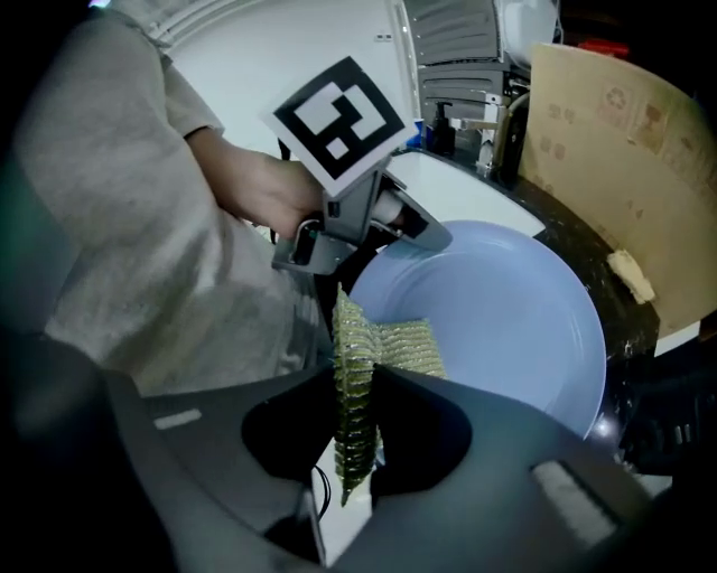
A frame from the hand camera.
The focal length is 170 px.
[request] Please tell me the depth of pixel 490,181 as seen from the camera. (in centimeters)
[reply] 29 centimetres.
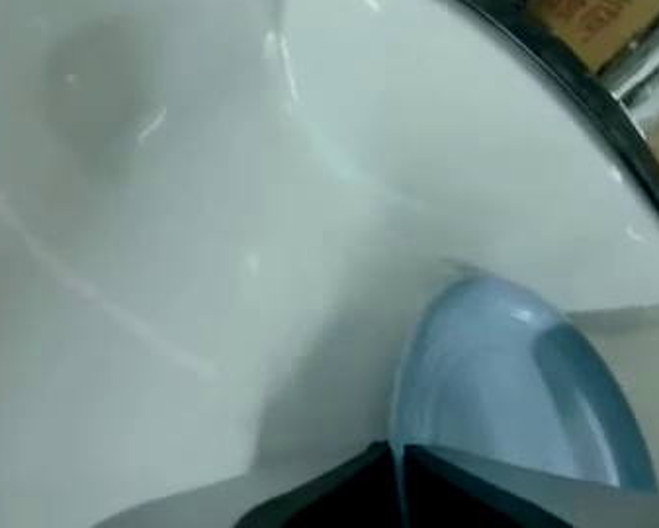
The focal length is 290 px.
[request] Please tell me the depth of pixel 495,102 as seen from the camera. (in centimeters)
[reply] 12 centimetres.
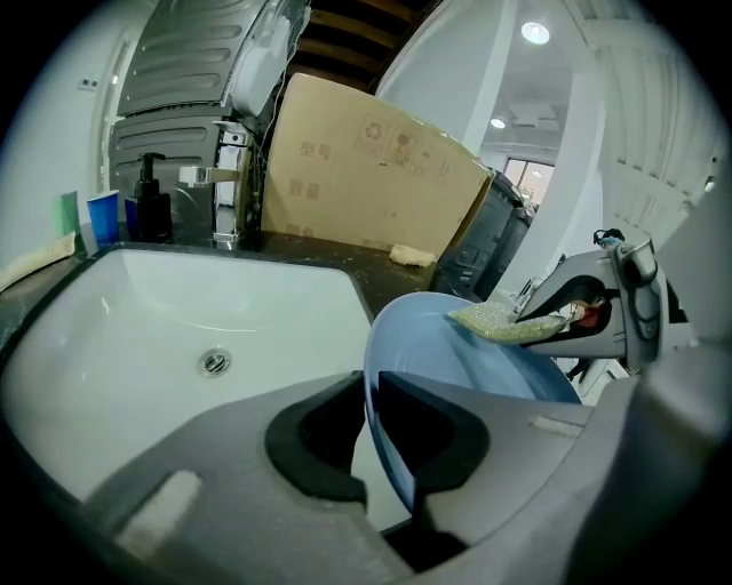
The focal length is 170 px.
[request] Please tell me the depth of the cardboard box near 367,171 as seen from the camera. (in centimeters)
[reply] 30 centimetres.
